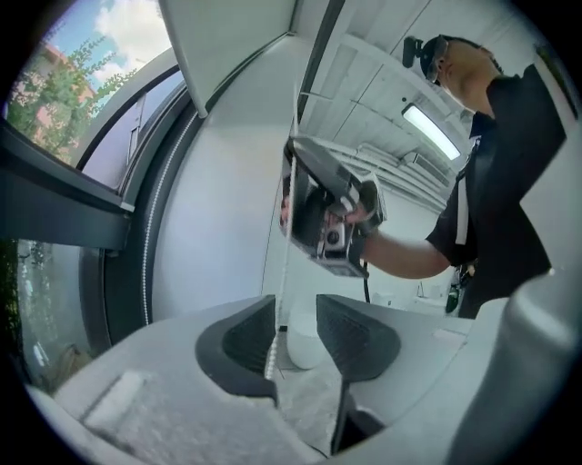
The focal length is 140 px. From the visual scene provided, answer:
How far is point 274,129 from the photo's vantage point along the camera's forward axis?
11.68 inches

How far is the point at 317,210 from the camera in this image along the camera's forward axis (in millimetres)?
201

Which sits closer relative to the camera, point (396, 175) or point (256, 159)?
point (256, 159)

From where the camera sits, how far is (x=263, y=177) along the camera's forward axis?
275 mm

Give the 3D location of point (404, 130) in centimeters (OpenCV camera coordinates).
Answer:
(152.7, -136.1, 129.6)

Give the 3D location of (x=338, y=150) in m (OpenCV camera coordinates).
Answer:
(0.630, -1.073, 1.633)

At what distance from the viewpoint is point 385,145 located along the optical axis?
1657 millimetres

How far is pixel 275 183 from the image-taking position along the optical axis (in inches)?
10.92

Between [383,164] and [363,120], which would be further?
[383,164]

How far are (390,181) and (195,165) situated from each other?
2699 mm

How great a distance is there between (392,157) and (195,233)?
267.2 cm

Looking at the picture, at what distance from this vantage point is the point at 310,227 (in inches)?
7.69

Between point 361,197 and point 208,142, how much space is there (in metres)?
0.352

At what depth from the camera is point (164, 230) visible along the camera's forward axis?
22.6 centimetres

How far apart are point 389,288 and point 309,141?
256.8cm

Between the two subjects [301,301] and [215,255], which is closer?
[215,255]

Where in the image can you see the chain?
(272, 356)

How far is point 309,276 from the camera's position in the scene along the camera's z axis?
63.73 inches
